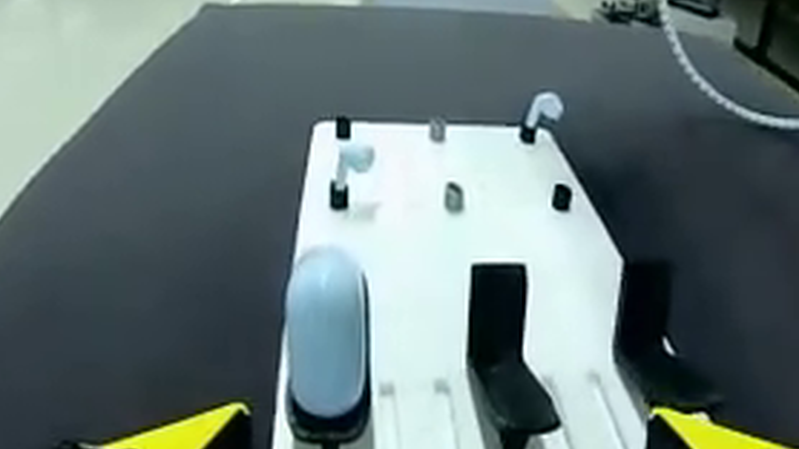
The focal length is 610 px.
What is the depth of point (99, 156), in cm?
34.6
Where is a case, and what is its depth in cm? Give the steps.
Location: (326, 332)
Edges: (285, 348), (369, 348)
Apparent size = 369 − 285 = 84 px
Actual size ≈ 2.4 cm
Depth = focal length × actual size / apparent size = 610 × 2.4 / 84 = 17.4 cm
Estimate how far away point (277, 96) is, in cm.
44.8
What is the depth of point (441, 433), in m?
0.20
